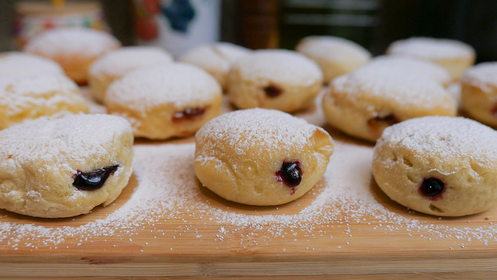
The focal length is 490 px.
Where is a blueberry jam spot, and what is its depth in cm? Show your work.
Pixel: (92, 178)
Endpoints: (72, 185), (118, 166)
Size in pixels = sqrt((118 - 72)^2 + (185 - 166)^2) = 50 px
Actual size ≈ 2.6 cm
Depth = focal length * actual size / size in pixels = 490 * 2.6 / 50 = 25.5 cm
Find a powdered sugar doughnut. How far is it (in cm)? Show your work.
Pixel: (260, 155)
Endpoints: (195, 155), (329, 155)
Size in pixels = 329 - 195 = 134 px
Actual size ≈ 7.3 cm
Depth = focal length * actual size / size in pixels = 490 * 7.3 / 134 = 26.7 cm
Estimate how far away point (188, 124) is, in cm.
34.3
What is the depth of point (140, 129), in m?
0.334
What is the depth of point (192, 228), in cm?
25.1
